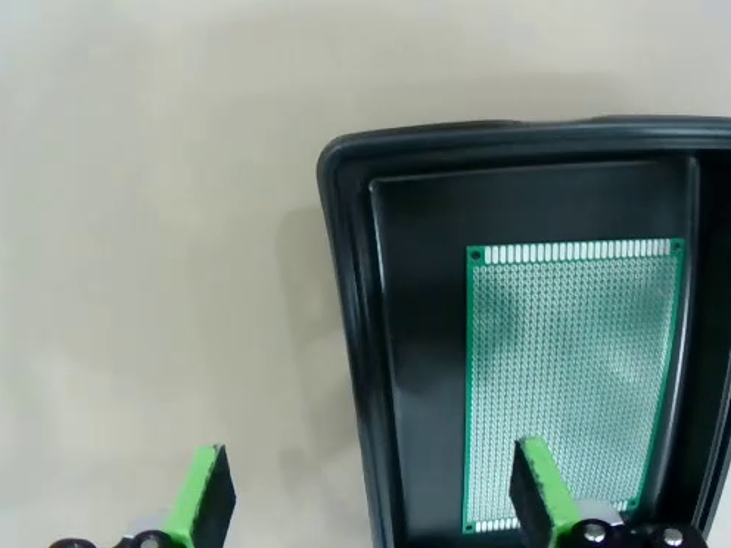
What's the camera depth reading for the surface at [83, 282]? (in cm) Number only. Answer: 17.1
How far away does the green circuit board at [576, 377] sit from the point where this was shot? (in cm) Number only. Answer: 18.0
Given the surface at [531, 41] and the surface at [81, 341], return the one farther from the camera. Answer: surface at [81, 341]
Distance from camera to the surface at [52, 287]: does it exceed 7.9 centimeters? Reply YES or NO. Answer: YES
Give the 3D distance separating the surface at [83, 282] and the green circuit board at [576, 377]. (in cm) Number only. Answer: 18.0
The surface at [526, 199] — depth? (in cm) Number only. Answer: 16.2
